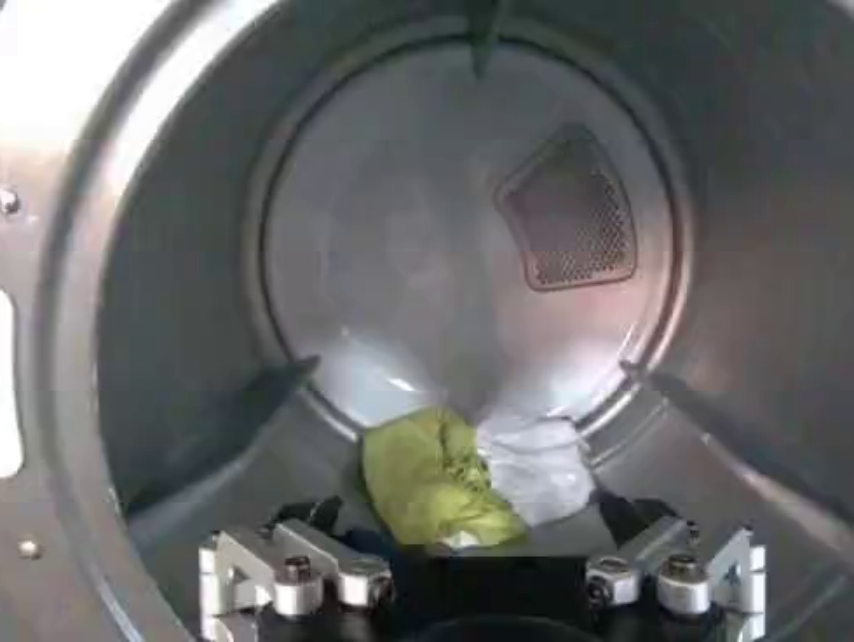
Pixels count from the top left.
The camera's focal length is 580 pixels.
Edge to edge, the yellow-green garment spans 0.015 metres.
